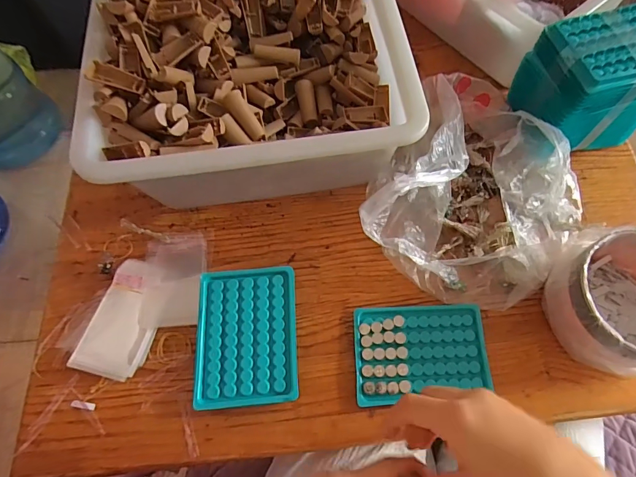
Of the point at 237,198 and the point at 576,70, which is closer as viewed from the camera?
the point at 576,70

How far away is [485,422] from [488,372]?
0.549ft

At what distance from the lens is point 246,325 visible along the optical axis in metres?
0.407

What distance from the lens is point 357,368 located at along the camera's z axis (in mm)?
390

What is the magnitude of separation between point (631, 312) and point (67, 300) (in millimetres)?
574

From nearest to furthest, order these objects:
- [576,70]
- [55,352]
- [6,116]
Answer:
[576,70] → [55,352] → [6,116]

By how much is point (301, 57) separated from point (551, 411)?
17.99 inches

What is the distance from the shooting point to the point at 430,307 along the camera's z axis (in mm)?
411

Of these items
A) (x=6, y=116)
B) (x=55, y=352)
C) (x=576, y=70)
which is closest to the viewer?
(x=576, y=70)

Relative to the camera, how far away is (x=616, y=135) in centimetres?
44.7

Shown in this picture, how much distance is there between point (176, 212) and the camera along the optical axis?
0.477 metres

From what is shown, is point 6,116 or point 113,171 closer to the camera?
point 113,171

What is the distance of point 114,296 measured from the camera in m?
0.430

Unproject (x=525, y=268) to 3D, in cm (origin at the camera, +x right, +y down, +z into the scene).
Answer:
(21.5, 3.1, 39.4)

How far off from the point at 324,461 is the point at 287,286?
0.178m

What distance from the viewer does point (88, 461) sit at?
38.7cm

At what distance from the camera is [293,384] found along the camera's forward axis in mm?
384

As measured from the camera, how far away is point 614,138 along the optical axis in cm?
45.2

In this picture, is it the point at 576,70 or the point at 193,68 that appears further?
the point at 193,68

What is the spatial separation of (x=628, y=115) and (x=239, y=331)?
48.4 centimetres

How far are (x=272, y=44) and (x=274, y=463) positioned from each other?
1.545ft

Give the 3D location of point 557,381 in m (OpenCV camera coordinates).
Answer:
(0.239, 0.143, 0.376)

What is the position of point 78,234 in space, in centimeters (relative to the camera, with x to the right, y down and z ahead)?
(-26.4, -0.4, 47.1)
